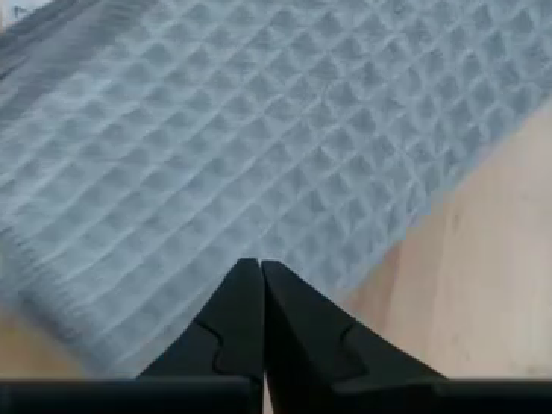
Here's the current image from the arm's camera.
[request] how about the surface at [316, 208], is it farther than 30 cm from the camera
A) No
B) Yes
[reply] A)
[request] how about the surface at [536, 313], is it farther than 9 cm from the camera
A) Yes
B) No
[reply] A)
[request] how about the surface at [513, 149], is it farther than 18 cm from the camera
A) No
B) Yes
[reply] B)
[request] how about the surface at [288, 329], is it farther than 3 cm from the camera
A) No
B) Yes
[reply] B)
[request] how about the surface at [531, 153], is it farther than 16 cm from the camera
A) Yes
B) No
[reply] A)
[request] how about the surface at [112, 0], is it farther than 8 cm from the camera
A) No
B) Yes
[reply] B)
